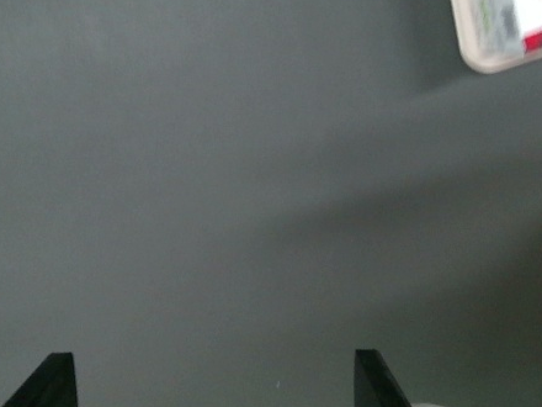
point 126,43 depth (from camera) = 49.6 centimetres
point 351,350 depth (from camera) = 62.1 centimetres
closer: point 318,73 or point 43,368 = point 43,368
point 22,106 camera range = 51.0 centimetres
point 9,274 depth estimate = 56.7 centimetres
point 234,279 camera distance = 58.3 centimetres
